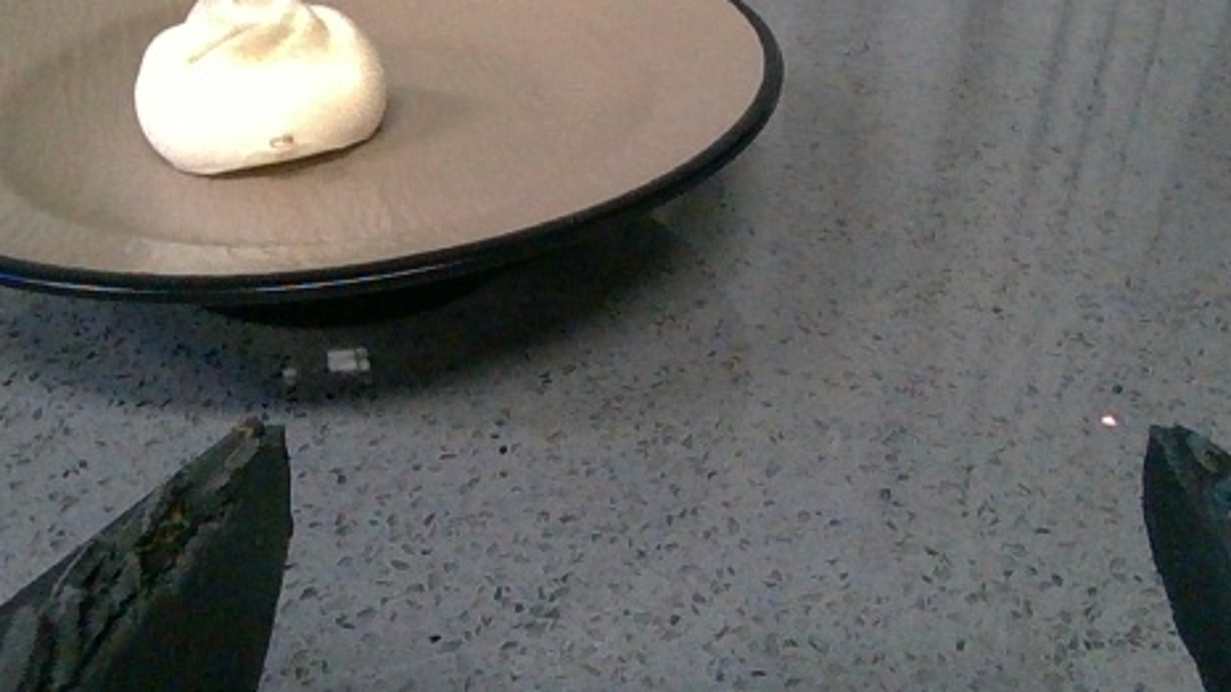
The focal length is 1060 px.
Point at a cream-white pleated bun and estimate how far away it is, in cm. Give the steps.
Position in the image: (265, 80)
Edges: (136, 99), (373, 55)
Apparent size = sqrt((373 - 136)^2 + (99 - 55)^2) = 241 px
True size: about 5.8 cm
Distance = focal length * true size / apparent size = 1060 * 5.8 / 241 = 25.5 cm
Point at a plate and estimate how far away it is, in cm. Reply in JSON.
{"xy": [574, 75], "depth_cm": 30.3}
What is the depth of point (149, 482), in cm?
19.9
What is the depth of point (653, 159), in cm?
22.1
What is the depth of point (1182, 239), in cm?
28.6
